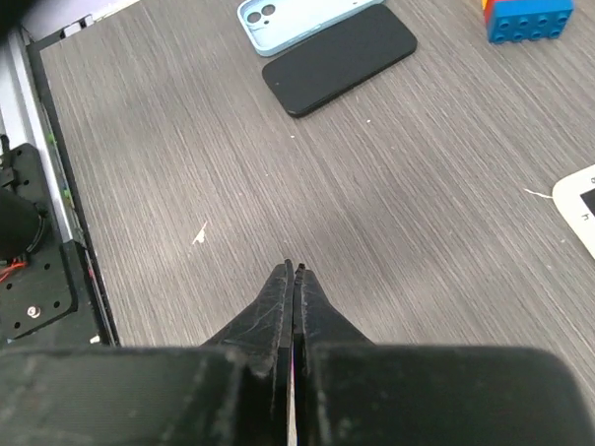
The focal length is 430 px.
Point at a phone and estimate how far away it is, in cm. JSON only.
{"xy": [347, 54], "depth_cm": 41.9}
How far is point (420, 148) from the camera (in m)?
0.38
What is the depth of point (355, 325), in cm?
34.0
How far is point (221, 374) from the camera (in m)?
0.03
